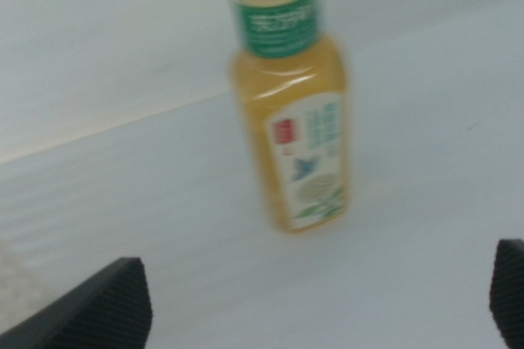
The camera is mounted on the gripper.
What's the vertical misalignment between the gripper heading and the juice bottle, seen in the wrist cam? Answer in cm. Aligning the fingers with the juice bottle, as seen in the wrist camera, takes a vertical move of 1.2cm up.
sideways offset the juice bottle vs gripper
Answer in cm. To line the gripper up with the juice bottle, it needs to move 0.9cm left.
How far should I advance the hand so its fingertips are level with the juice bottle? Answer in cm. The along-axis distance from the fingertips to the juice bottle works out to 13.0cm.
